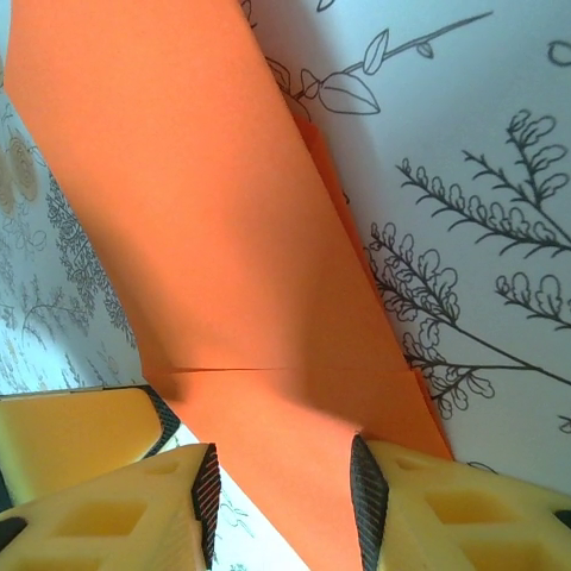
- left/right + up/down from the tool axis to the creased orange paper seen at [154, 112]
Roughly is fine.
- 30 millimetres to the left, 63 millimetres up
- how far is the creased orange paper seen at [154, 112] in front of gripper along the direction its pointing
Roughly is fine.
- 43 millimetres
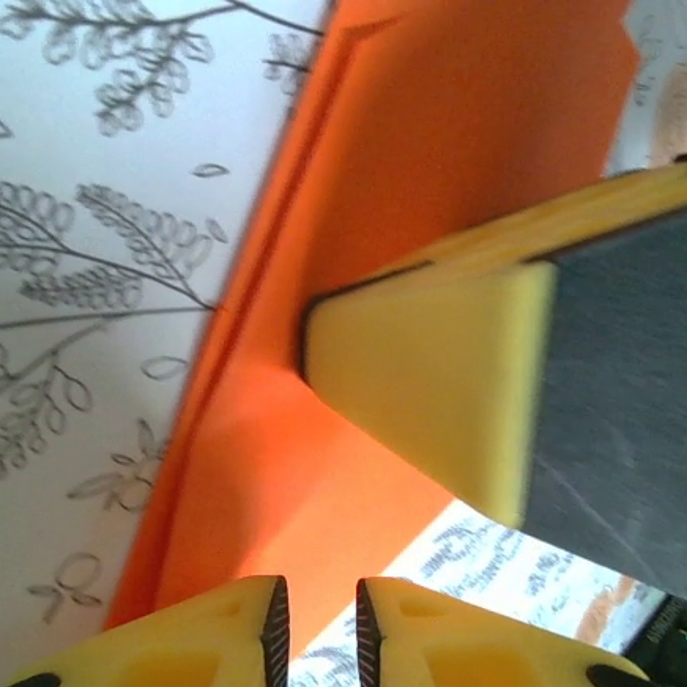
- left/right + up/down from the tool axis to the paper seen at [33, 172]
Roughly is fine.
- 33 millimetres to the left, 63 millimetres up
